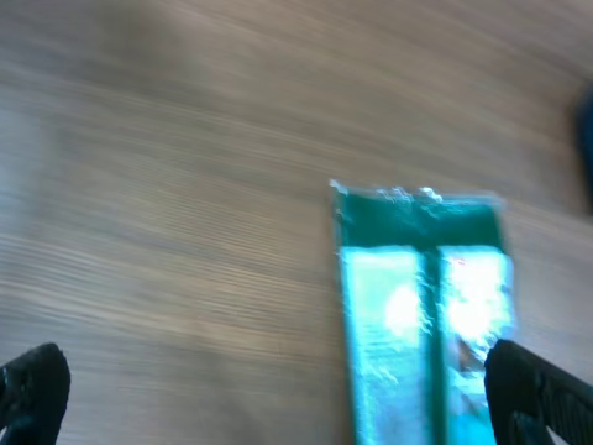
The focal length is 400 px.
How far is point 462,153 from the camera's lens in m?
0.315

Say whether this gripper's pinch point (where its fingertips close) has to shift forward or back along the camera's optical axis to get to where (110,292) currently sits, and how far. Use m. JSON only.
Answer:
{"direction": "forward", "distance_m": 0.122}

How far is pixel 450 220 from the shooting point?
29.7 centimetres

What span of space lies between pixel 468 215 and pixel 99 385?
26.9 centimetres

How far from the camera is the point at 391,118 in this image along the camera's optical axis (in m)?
0.298

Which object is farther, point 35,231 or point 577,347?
point 577,347

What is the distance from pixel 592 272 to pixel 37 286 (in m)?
0.409

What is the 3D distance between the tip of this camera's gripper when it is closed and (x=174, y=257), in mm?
152

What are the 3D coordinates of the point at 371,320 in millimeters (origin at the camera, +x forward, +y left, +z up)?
(264, -48, -64)

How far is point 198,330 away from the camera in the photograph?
0.229 m

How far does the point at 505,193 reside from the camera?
1.064ft

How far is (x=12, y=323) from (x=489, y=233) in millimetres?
315

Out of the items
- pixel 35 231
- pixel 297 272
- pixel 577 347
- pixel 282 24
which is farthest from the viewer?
pixel 577 347

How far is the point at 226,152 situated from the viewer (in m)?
0.252

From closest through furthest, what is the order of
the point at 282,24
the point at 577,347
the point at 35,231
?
the point at 35,231, the point at 282,24, the point at 577,347

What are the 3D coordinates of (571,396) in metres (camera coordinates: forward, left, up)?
(0.068, -0.045, -0.029)

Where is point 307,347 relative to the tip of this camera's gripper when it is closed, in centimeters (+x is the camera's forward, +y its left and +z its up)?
(15.5, -1.1, -4.4)

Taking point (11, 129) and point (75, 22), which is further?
point (75, 22)

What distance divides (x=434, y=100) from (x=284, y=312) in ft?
0.653

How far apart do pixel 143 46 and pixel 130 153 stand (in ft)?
0.230

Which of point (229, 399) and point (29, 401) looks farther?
point (229, 399)

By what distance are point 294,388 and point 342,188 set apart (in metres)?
0.132

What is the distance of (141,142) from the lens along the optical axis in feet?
0.770

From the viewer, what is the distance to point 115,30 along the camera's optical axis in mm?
240

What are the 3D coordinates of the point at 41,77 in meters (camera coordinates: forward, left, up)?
(0.221, 0.146, 0.083)

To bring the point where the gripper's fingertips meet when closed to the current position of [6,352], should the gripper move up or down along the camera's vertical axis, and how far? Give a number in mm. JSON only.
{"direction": "down", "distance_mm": 32}

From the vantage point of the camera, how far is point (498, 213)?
0.318 m
